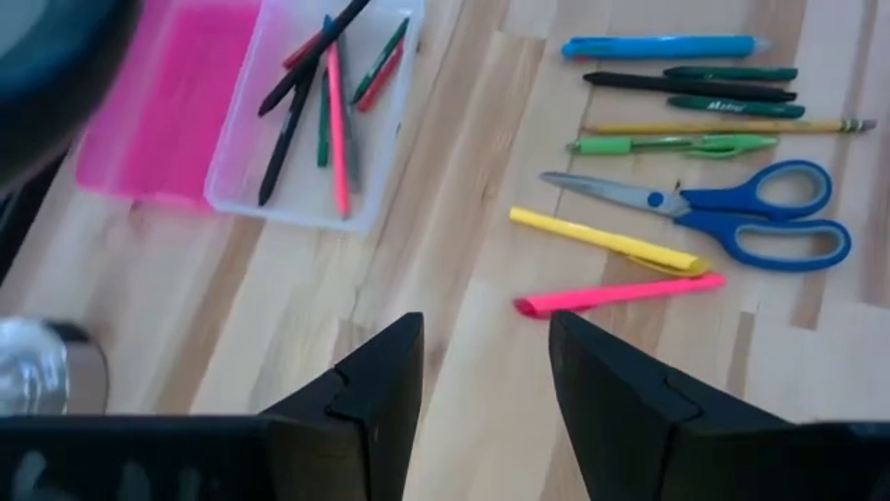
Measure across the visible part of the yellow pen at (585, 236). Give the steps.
Physical size ≈ 13.5 cm
Edges: (510, 215), (705, 271)
Size in pixels = √((705 - 510)² + (271 - 215)²) = 203 px
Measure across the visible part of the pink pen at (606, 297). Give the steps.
Physical size ≈ 13.7 cm
Edges: (517, 309), (725, 282)
Size in pixels = √((725 - 517)² + (309 - 282)²) = 210 px
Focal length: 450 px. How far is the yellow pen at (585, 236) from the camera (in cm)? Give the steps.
Depth = focal length · physical size / size in pixels = 450 · 13.5 / 203 = 29.9 cm
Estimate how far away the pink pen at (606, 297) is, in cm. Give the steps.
Depth = focal length · physical size / size in pixels = 450 · 13.7 / 210 = 29.4 cm
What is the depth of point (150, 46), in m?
0.413
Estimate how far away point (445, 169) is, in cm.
35.1
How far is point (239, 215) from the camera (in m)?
0.372
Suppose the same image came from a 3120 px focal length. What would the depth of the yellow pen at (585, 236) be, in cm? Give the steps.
Depth = focal length · physical size / size in pixels = 3120 · 13.5 / 203 = 207.5 cm
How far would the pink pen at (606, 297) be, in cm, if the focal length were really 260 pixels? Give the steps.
Depth = focal length · physical size / size in pixels = 260 · 13.7 / 210 = 17.0 cm
